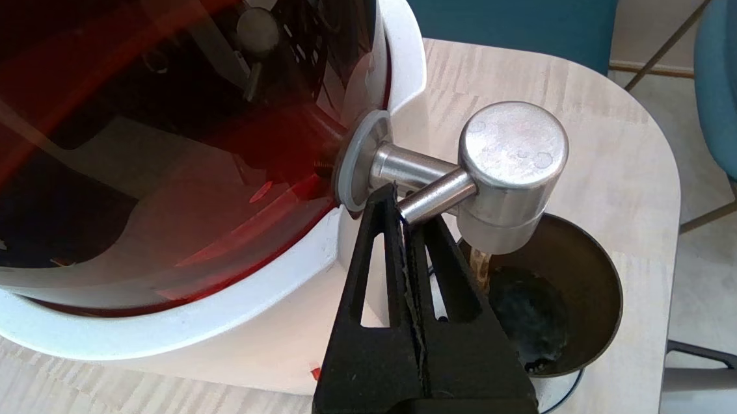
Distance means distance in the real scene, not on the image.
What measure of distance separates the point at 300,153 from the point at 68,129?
5.3cm

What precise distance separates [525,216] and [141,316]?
116 millimetres

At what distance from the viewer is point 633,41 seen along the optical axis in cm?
116.5

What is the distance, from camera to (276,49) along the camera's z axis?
3.90 inches

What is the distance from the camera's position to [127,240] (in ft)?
0.34

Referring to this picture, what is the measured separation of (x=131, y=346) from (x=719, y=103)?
100.1 cm

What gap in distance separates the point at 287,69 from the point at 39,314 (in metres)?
0.12

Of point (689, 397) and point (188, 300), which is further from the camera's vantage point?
point (689, 397)

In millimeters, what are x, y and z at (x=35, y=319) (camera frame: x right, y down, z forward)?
(-108, 36, 134)

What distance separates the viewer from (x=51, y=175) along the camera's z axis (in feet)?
0.28

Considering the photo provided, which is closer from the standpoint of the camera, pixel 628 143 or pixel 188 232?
pixel 188 232

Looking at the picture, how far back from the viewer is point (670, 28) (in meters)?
1.10

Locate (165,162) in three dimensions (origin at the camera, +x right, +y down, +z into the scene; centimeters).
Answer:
(-4.5, -1.0, 9.4)

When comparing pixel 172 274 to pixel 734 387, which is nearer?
pixel 172 274

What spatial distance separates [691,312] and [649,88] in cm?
64.4

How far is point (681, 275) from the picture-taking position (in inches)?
39.86

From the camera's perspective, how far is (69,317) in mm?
132

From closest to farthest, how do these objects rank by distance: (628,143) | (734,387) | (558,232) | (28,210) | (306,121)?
(28,210) < (306,121) < (558,232) < (628,143) < (734,387)

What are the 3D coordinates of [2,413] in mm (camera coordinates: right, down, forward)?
(-332, 188, 374)

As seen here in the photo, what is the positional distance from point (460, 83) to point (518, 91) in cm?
5.8

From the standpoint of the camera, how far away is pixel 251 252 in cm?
12.6

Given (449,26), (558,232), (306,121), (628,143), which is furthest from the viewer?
(449,26)

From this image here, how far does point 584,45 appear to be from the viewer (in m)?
0.83
